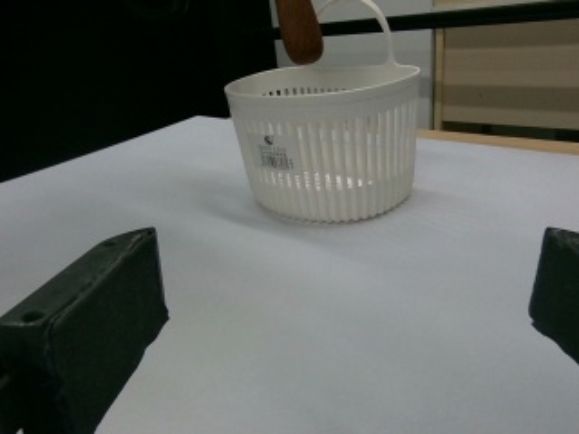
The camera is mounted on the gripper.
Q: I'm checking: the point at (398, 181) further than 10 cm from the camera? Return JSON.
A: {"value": true}
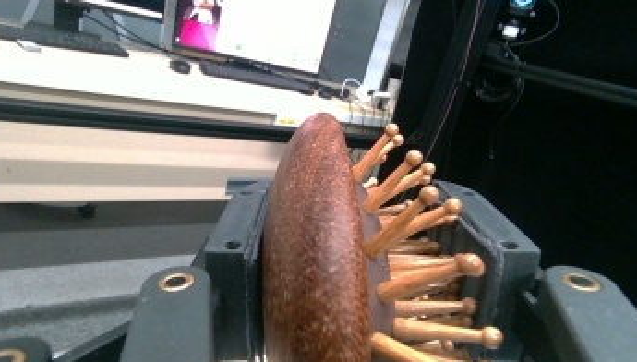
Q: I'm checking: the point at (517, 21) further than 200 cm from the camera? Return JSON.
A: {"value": false}
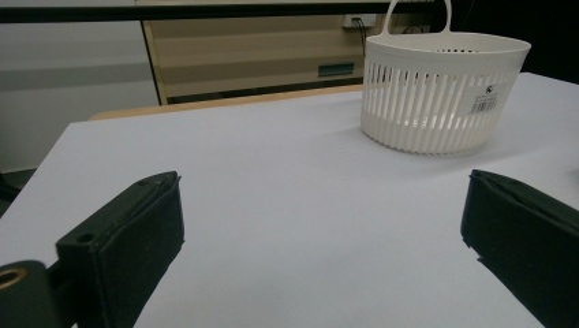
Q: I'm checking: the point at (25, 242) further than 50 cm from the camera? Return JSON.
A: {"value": false}
